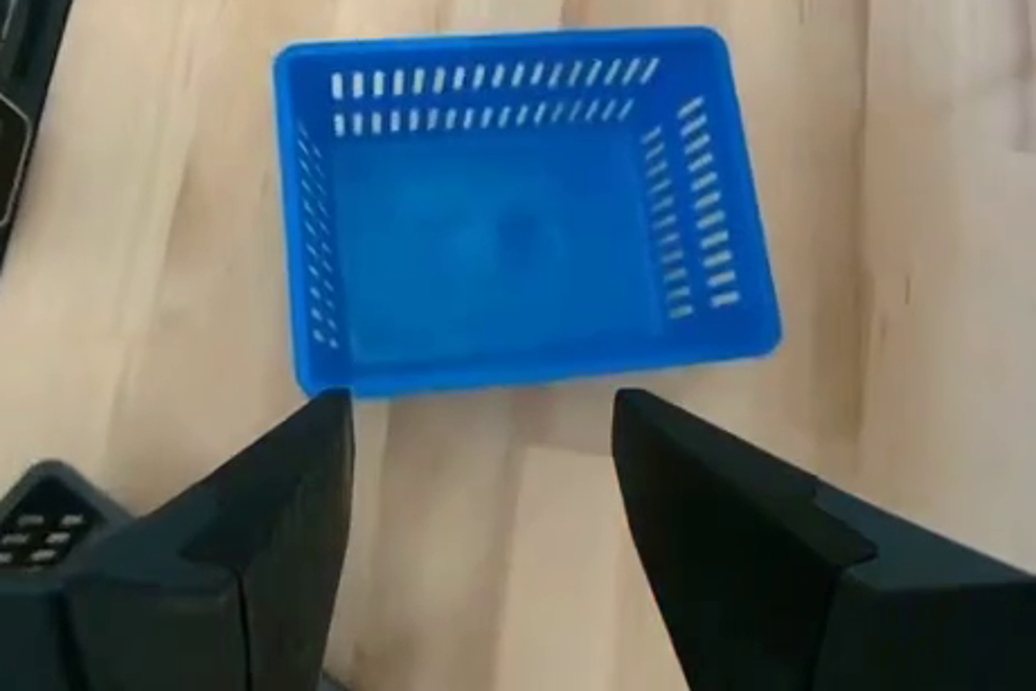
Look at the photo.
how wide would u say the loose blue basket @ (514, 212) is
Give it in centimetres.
approximately 15 centimetres

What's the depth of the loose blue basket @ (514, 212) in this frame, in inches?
approximately 11 inches

